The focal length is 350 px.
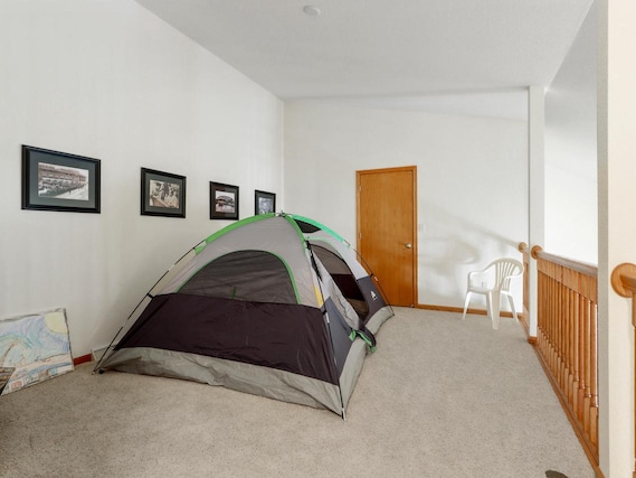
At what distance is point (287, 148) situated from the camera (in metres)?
5.22

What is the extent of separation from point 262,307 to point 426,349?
158cm

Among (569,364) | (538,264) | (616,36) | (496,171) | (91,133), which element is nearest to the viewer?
(616,36)

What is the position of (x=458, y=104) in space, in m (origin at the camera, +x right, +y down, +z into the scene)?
(1.59, -1.52, 4.03)

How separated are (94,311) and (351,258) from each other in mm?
2303

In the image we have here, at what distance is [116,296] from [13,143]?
4.19 feet

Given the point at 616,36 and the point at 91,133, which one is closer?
the point at 616,36

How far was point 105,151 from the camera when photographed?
2631mm

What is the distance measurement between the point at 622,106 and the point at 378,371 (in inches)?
79.8

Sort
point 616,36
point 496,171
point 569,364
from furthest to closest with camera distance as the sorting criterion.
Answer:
point 496,171 > point 569,364 > point 616,36

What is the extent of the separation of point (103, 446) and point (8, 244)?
1.39m

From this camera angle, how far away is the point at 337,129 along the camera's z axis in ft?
16.4

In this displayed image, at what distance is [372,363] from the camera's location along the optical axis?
2.71 meters

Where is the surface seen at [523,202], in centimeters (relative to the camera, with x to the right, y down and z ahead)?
(239, -43, 418)

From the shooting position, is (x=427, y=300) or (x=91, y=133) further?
(x=427, y=300)

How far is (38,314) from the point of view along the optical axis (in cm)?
225

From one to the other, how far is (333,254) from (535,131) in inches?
83.3

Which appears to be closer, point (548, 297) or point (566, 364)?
point (566, 364)

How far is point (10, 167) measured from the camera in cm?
209

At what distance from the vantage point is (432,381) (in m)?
2.42

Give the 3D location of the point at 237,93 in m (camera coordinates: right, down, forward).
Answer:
(-0.94, -1.69, 4.05)

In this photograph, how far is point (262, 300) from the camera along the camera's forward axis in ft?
7.60

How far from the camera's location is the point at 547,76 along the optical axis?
3.09 meters
